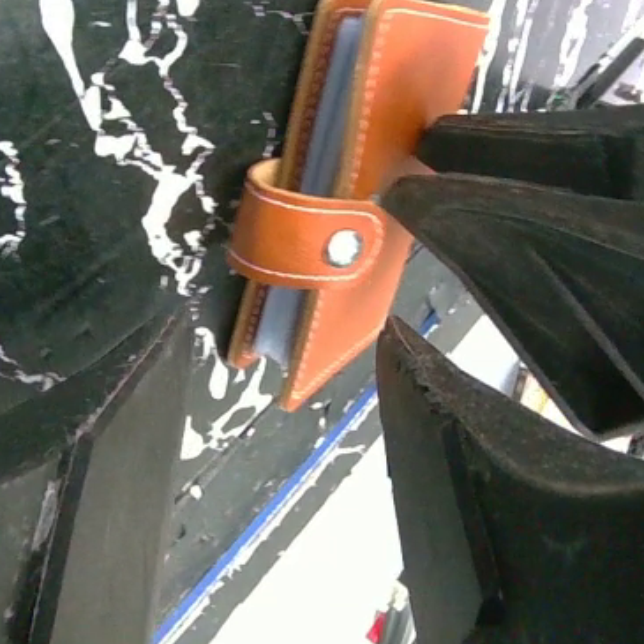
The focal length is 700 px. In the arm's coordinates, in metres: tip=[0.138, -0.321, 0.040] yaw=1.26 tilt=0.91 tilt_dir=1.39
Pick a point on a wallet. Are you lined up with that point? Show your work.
Wallet: pixel (320, 251)
Spot straight below the gripper: (193, 267)
Offset right in the image ≈ 0.016 m
Offset up in the image ≈ 0.009 m
Image right, in the arm's axes = (cos(yaw), sin(yaw)) = (cos(1.26), sin(1.26)) = (0.306, 0.952)
Image up, in the arm's axes = (-sin(yaw), cos(yaw)) = (-0.952, 0.306)
Move = offset right × image right + offset up × image up = 0.016 × (0.306, 0.952) + 0.009 × (-0.952, 0.306) = (-0.004, 0.018) m
New position = tip + move = (0.138, -0.321) + (-0.004, 0.018) = (0.134, -0.303) m
Length of the move = √((-0.004)² + 0.018²) = 0.018 m
Lined up (within 0.02 m)? 0.018 < 0.02, so yes
